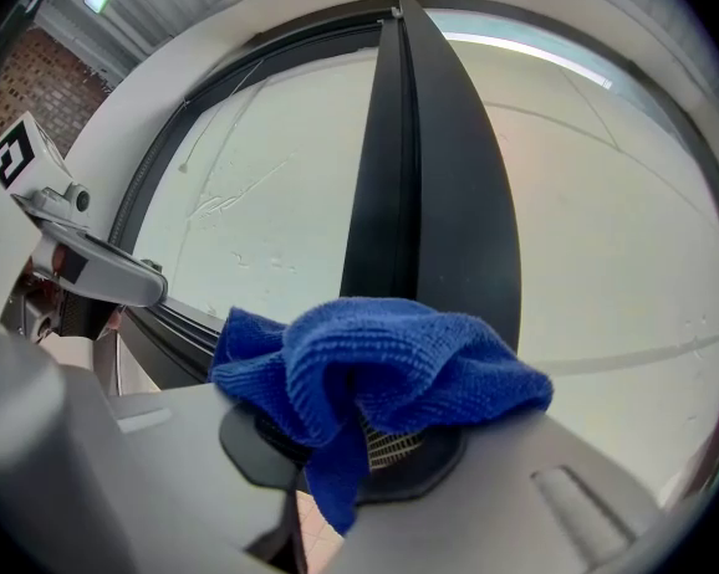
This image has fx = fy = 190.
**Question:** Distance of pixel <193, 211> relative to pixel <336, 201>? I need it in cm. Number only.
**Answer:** 34.5

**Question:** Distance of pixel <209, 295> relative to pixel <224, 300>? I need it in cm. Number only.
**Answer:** 4.1

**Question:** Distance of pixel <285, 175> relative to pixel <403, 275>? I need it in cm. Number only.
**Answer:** 26.8

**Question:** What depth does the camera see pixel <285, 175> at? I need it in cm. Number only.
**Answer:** 25.8

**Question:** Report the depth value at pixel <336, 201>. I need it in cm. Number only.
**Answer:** 23.1

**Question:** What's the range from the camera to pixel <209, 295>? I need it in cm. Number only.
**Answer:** 25.7

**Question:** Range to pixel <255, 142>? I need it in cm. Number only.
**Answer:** 29.4

